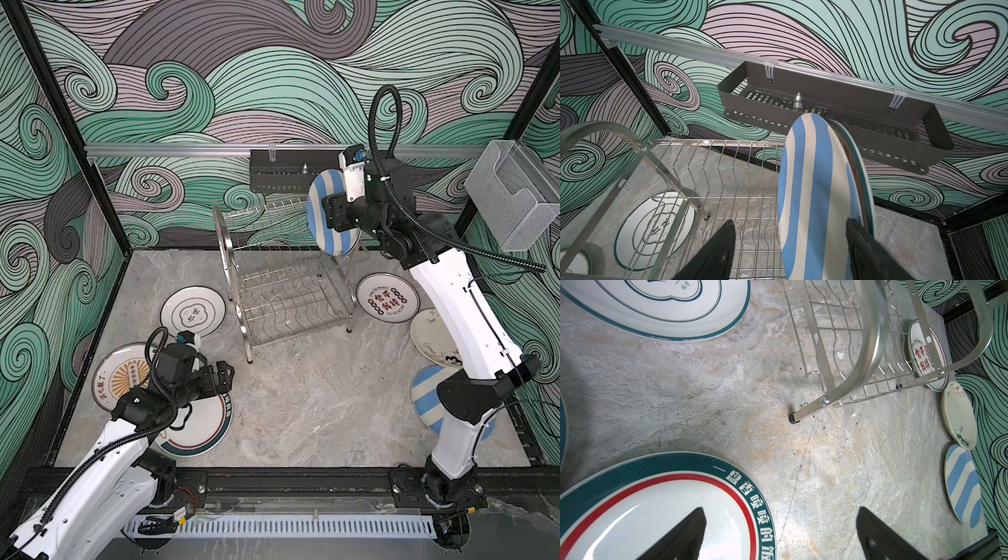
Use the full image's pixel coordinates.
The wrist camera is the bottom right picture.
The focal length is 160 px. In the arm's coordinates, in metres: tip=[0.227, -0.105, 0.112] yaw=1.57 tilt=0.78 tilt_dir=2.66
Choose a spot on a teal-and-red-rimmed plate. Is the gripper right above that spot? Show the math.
Teal-and-red-rimmed plate: pixel (657, 510)
Going straight down, the gripper lands at: (745, 489)
Error right in the image ≈ -0.082 m
Error up in the image ≈ -0.015 m
Image right, in the arm's axes = (cos(yaw), sin(yaw)) = (cos(1.57), sin(1.57)) = (0.001, 1.000)
Image up, in the arm's axes = (-sin(yaw), cos(yaw)) = (-1.000, 0.001)
Move = error right * image right + error up * image up = -0.082 * (0.001, 1.000) + (-0.015) * (-1.000, 0.001) = (0.015, -0.082) m
Goal = tip + move = (0.227, -0.105) + (0.015, -0.082) = (0.242, -0.187) m
Distance to move = sqrt(0.015^2 + (-0.082)^2) = 0.083 m
Lined up (within 0.02 m)? 0.083 >= 0.02, so no
